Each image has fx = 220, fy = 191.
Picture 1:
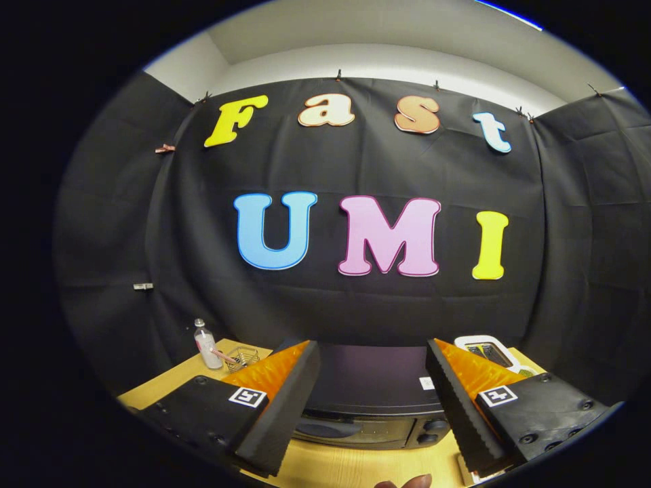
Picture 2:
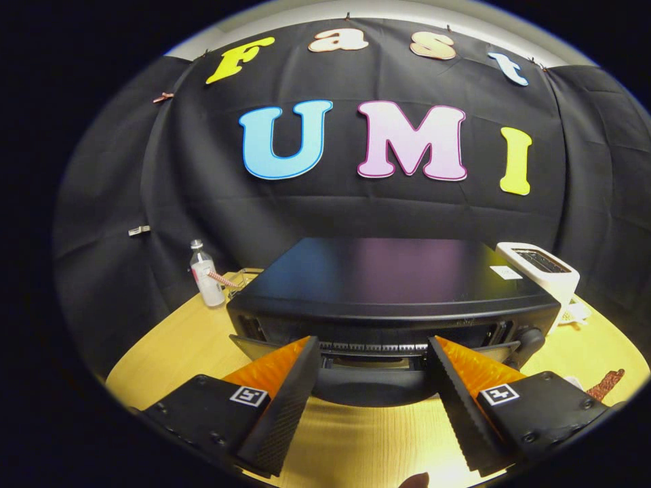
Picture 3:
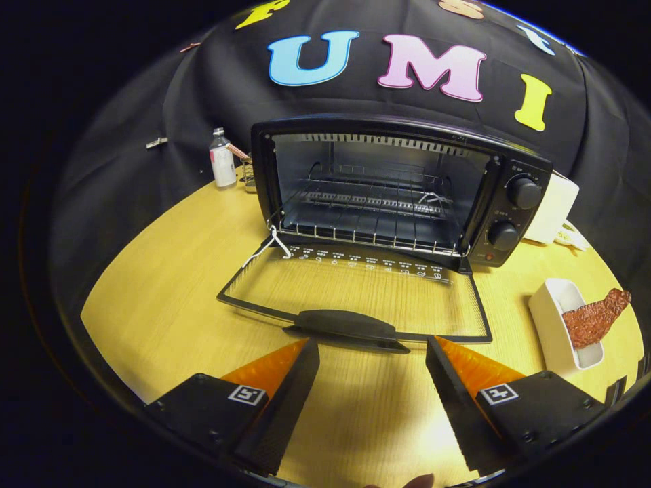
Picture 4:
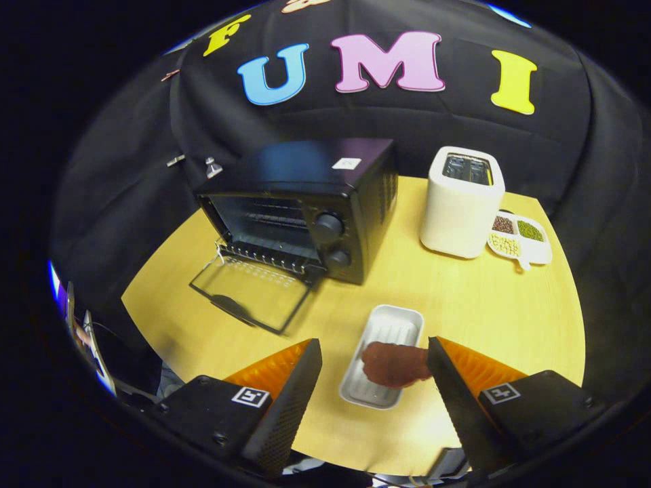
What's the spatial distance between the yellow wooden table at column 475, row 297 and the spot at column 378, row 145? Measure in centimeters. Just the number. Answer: 33.7
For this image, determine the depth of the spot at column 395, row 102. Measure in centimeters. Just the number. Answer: 54.4
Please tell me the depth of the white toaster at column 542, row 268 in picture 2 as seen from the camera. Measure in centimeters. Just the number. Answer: 24.6
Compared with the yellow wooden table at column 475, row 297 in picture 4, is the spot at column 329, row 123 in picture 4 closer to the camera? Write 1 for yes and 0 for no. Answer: 0
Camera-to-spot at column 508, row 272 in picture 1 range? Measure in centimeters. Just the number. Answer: 65.4
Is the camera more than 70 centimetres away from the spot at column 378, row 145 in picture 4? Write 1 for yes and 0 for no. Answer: 0
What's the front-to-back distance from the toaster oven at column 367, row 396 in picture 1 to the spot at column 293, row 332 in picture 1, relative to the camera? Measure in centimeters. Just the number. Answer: 53.1
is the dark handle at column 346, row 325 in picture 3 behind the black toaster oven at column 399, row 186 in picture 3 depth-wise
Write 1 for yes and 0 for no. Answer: 0
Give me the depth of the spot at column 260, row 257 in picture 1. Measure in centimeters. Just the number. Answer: 79.3
